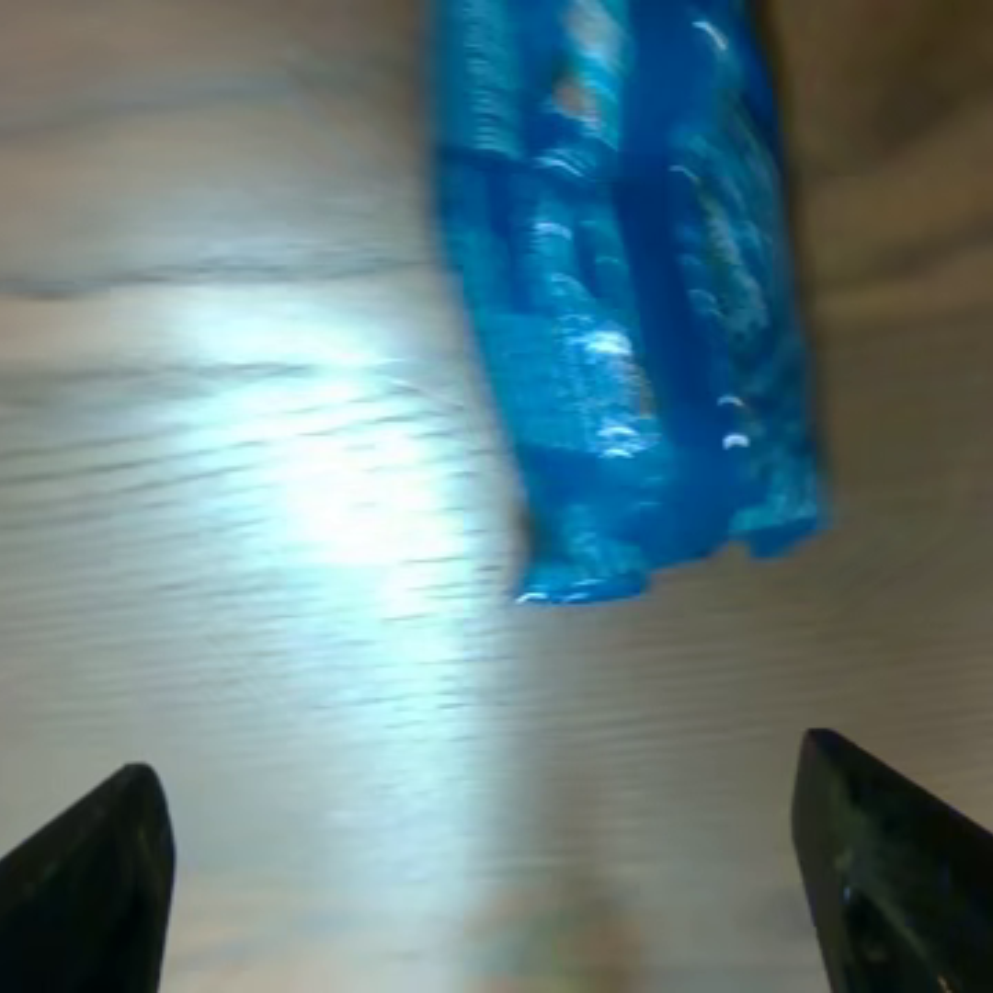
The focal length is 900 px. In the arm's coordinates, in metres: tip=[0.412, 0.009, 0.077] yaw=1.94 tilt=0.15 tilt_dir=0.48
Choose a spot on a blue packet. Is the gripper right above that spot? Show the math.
Blue packet: at (613, 222)
Going straight down, the gripper lands at: (450, 422)
Gap right in the image ≈ 0.023 m
Gap up in the image ≈ 0.044 m
Image right, in the arm's axes = (cos(yaw), sin(yaw)) = (cos(1.94), sin(1.94)) = (-0.361, 0.933)
Image up, in the arm's axes = (-sin(yaw), cos(yaw)) = (-0.933, -0.361)
Move = gap right * image right + gap up * image up = 0.023 * (-0.361, 0.933) + 0.044 * (-0.933, -0.361) = (-0.049, 0.006) m
New position = tip + move = (0.412, 0.009) + (-0.049, 0.006) = (0.363, 0.015) m
Distance to move = sqrt((-0.049)^2 + 0.006^2) = 0.049 m
Lined up (within 0.02 m)? 0.049 >= 0.02, so no
